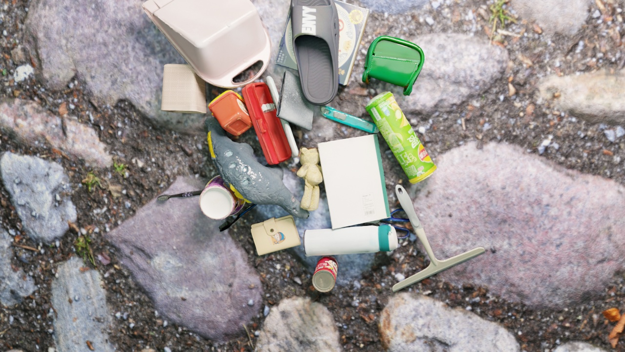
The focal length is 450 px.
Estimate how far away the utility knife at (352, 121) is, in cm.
109.1
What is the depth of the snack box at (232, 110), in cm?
107.5
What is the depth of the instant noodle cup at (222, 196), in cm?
110.7
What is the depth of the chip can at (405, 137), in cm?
105.3
